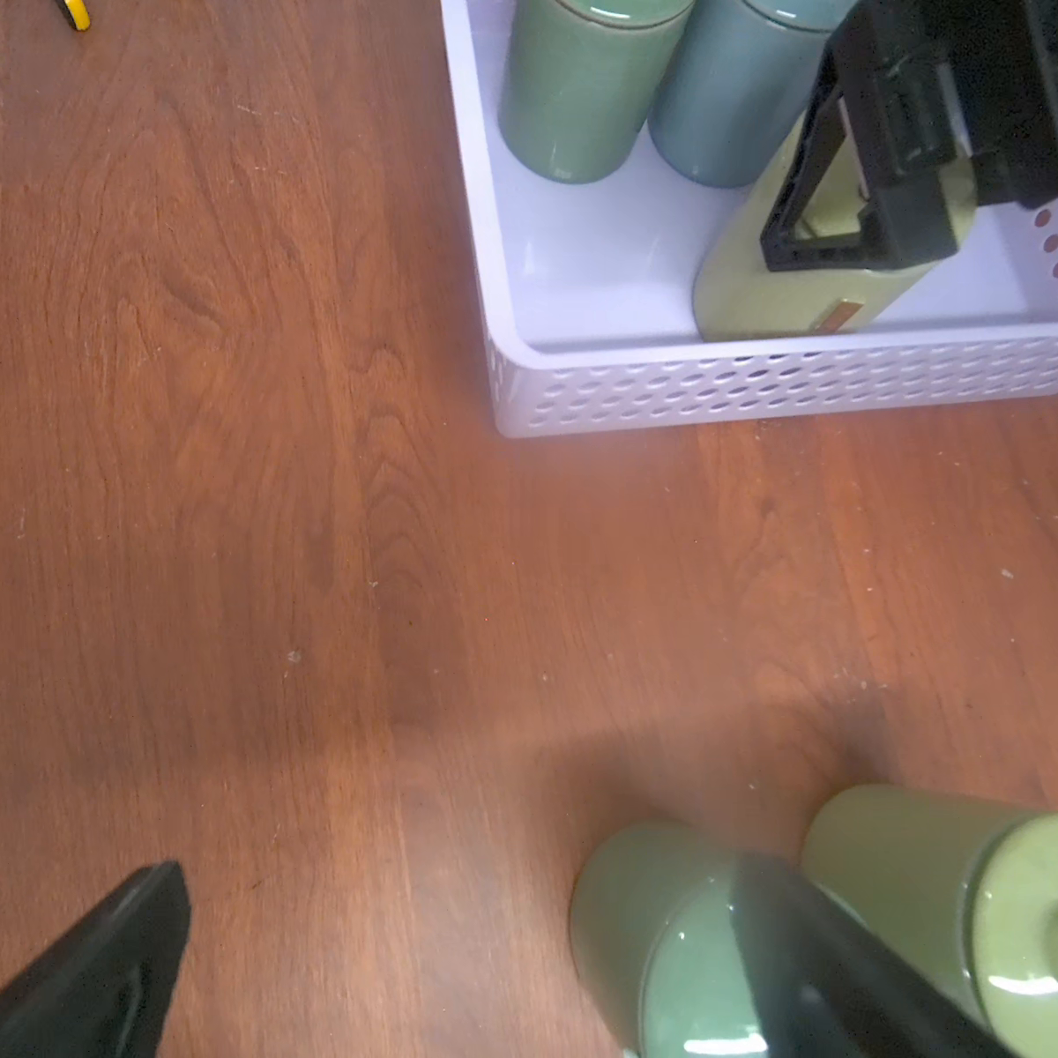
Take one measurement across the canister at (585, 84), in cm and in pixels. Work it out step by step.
Actual size: about 7.3 cm
Edges: (505, 71), (653, 95)
Apparent size = sqrt((653 - 505)^2 + (95 - 71)^2) = 150 px
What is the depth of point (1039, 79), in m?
0.158
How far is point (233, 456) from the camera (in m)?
0.274
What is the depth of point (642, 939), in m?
0.181
